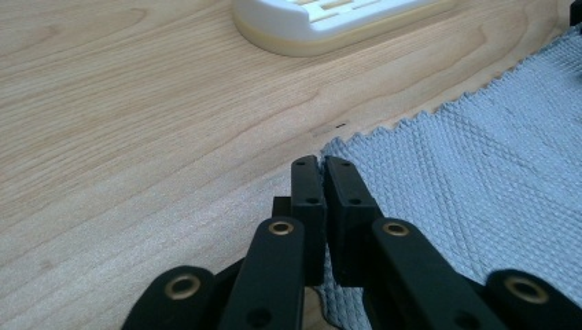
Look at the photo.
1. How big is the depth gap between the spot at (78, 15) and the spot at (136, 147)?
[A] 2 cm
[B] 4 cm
[B]
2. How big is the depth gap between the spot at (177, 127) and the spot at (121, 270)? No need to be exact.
3 cm
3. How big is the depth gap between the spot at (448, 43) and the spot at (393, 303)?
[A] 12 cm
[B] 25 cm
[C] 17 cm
[A]
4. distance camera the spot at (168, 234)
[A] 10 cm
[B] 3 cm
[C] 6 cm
[A]
